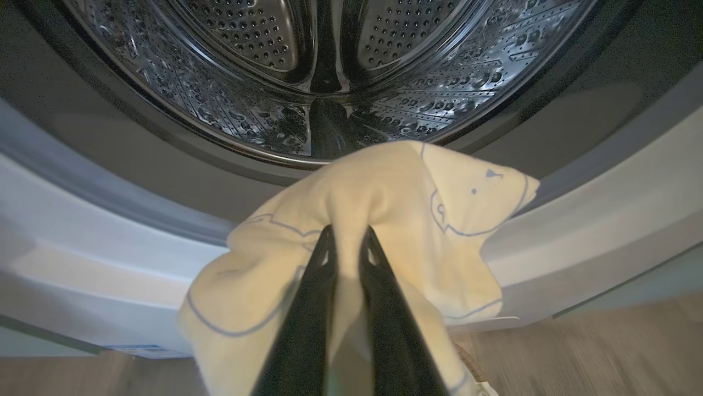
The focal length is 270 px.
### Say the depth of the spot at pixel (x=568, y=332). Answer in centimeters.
Approx. 49.8 cm

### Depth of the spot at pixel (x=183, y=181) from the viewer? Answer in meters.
Approx. 0.184 m

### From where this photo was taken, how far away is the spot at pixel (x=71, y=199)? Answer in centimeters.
Approx. 14.0 cm

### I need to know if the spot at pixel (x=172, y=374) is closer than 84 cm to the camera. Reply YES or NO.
YES

